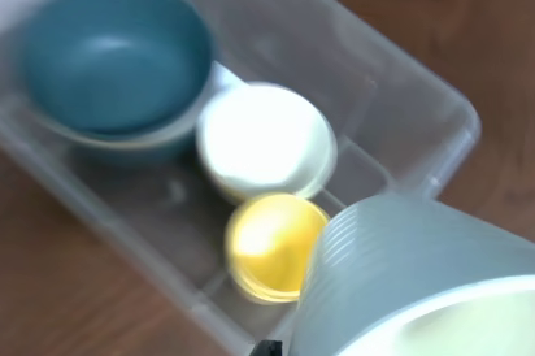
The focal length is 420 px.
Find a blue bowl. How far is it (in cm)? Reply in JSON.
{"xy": [117, 48], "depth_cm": 41.6}
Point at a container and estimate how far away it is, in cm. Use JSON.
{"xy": [296, 43], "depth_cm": 52.5}
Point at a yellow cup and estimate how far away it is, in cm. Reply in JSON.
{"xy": [277, 224], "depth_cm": 33.7}
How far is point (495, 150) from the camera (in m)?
0.529
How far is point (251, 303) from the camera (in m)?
0.403
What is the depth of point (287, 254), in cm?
33.8
